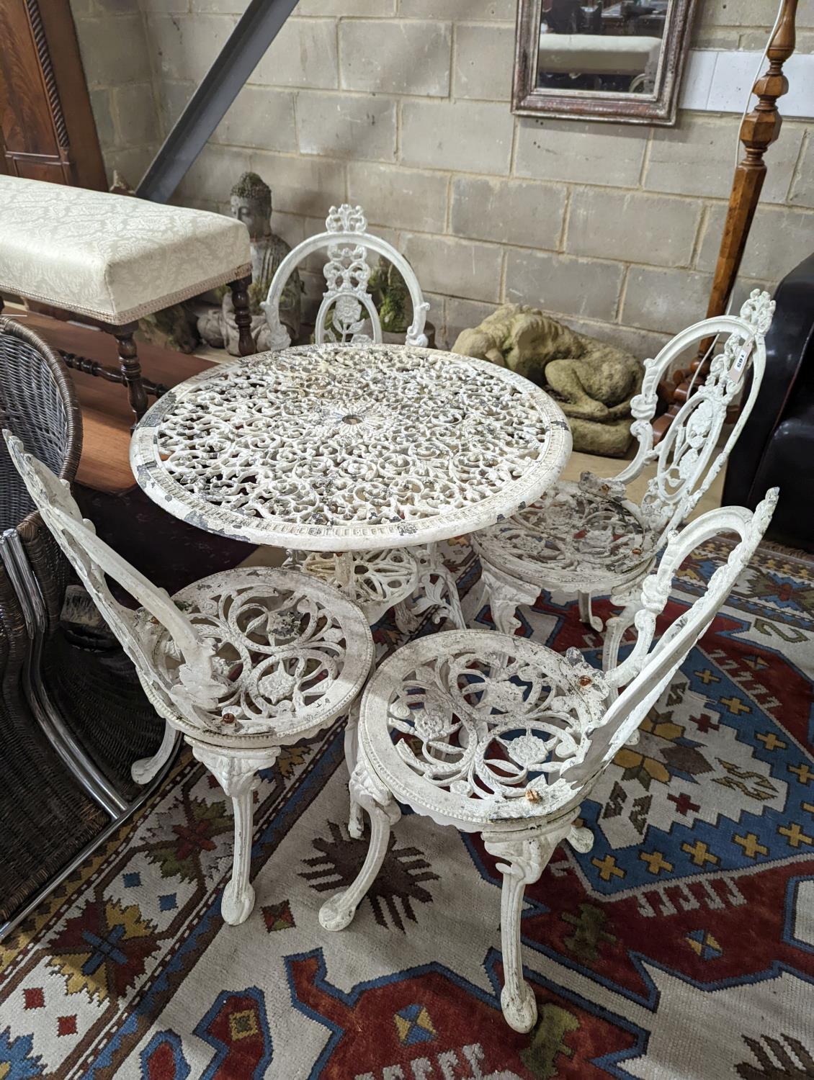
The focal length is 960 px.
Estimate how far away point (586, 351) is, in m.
2.867
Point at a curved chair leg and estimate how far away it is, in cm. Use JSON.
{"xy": [511, 905], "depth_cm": 132.2}
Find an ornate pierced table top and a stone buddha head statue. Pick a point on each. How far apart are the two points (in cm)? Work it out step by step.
Ornate pierced table top: pixel (350, 448), depth ≈ 158.6 cm
Stone buddha head statue: pixel (252, 204), depth ≈ 318.5 cm
Gap in the image plane ≈ 104.4 cm
Depth gap = 318.5 - 158.6 = 159.9 cm
Straight-line distance = √(gap in the image plane² + depth gap²) = √(104.4² + 159.9²) = 191.0 cm
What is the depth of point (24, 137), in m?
3.308
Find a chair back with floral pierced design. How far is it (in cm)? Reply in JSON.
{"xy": [636, 667], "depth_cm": 132.8}
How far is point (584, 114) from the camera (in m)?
2.611
